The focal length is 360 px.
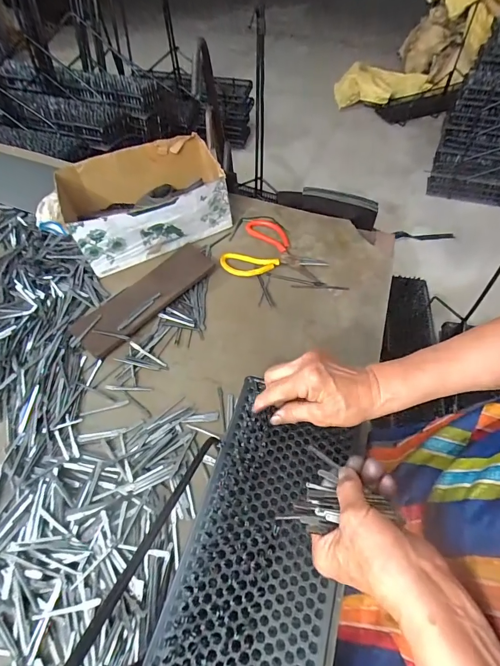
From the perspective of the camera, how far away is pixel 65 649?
0.359 metres

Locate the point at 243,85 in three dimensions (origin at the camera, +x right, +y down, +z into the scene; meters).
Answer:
(-0.035, -1.335, 1.952)

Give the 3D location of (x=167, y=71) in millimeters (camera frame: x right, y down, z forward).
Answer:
(-508, -1605, 2222)

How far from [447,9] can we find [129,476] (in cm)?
246.7

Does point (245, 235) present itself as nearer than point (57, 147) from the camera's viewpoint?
Yes

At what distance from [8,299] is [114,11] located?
143.5 centimetres

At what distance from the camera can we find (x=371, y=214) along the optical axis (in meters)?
0.681

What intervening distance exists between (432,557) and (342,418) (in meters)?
0.128

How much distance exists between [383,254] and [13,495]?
0.666 meters

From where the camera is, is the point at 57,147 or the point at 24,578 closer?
the point at 24,578

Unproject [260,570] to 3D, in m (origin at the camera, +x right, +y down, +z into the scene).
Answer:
(0.010, 0.221, 0.337)

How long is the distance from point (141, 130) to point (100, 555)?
128.7 cm

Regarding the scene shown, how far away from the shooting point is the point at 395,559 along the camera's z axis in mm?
249

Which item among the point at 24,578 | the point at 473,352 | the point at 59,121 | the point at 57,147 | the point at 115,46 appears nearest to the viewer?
the point at 473,352

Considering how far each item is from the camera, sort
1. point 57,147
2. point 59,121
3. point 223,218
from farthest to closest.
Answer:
point 59,121, point 57,147, point 223,218

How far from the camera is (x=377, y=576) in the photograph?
24.8cm

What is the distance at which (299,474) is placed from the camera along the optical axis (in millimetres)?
386

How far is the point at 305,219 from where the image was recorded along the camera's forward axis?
2.428ft

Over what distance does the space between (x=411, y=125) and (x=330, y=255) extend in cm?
172.3

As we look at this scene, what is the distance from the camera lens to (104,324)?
0.581 m

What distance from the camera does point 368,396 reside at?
356mm

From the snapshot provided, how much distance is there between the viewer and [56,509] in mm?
427
